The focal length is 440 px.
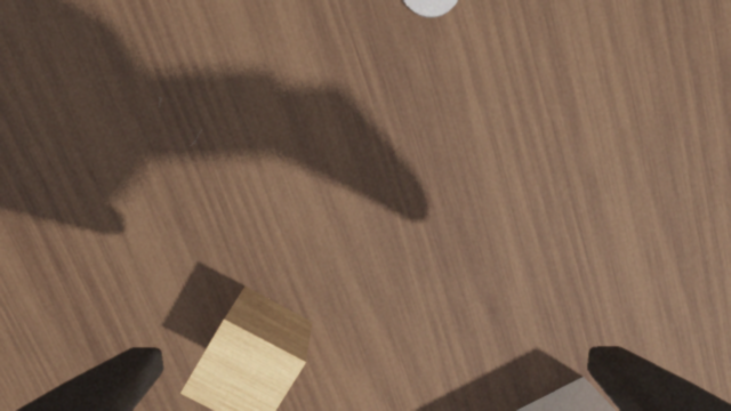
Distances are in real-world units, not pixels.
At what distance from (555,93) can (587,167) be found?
1.05 inches

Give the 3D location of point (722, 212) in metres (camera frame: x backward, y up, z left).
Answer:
(-0.147, -0.003, -0.121)

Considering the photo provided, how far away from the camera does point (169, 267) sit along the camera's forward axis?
14.2 centimetres

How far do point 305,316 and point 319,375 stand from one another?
0.02 m

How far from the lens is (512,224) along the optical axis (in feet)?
0.47

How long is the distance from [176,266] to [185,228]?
1.3cm

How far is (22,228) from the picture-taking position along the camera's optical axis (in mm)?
138

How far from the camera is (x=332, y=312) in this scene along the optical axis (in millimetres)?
147

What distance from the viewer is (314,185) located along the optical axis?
0.457ft

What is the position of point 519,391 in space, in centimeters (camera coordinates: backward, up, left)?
(-15.6, -6.6, -5.5)

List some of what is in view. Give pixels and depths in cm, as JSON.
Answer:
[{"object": "cube", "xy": [251, 356], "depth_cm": 12.1}]

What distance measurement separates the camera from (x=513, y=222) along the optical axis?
0.14 meters

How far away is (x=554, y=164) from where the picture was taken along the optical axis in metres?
0.14

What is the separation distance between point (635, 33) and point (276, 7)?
0.11 metres

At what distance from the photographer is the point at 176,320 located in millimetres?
145
